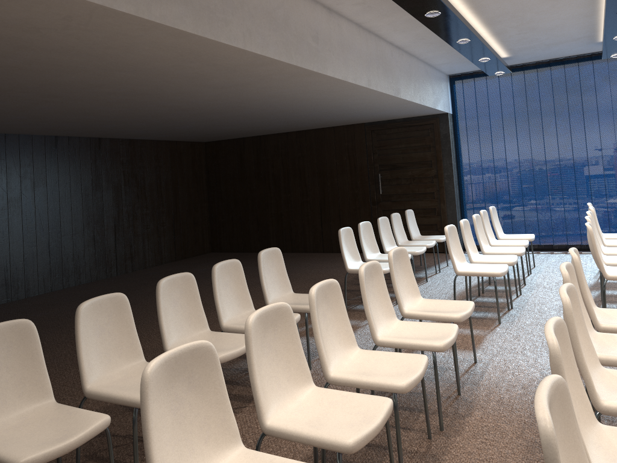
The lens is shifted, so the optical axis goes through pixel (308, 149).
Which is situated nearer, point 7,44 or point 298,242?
point 7,44

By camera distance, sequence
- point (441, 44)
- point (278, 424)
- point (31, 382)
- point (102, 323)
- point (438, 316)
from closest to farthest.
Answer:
point (278, 424) → point (31, 382) → point (102, 323) → point (438, 316) → point (441, 44)

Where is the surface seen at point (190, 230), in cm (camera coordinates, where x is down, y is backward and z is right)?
(171, -1118, -249)

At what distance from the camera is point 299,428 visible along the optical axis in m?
2.14

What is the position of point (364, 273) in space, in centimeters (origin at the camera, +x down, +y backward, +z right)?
(78, -334, 35)

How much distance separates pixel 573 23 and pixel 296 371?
5832 millimetres

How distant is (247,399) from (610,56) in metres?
6.93

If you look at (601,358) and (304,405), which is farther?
(601,358)

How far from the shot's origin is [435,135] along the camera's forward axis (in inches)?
369

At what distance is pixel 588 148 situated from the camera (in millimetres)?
8424

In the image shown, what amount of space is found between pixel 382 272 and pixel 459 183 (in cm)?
616

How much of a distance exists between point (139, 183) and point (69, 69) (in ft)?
20.4

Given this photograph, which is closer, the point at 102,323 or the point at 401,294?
the point at 102,323

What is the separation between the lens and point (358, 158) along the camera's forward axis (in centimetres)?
1007

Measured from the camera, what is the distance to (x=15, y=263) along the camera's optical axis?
25.6ft

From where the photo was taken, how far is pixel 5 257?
7683 millimetres

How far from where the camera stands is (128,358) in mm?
3048

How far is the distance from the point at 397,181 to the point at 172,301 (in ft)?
22.2

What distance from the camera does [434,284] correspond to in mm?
6816

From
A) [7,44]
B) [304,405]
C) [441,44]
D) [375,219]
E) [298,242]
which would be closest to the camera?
[304,405]

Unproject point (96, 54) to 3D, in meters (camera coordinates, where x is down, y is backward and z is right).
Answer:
(-0.68, -3.74, -1.51)

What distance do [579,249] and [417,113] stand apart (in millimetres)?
3417

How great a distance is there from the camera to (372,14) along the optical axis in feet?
18.2
